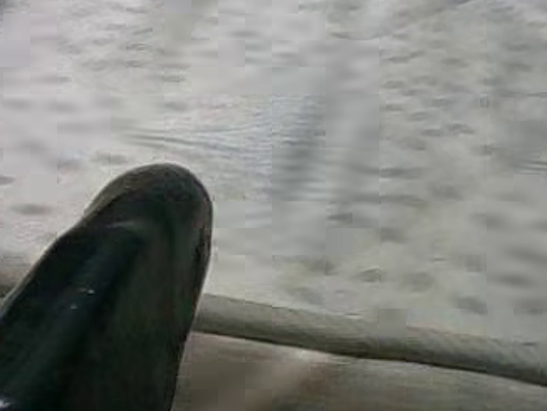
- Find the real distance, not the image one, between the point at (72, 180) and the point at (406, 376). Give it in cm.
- ~13.6 cm
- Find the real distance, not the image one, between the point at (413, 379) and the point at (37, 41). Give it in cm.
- ~21.1 cm
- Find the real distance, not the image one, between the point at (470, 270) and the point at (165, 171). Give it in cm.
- ~16.2 cm
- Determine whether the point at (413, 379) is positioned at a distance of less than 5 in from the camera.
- No
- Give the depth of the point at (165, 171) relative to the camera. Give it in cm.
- ~10.2 cm
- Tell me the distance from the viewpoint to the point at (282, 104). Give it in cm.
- ~28.7 cm
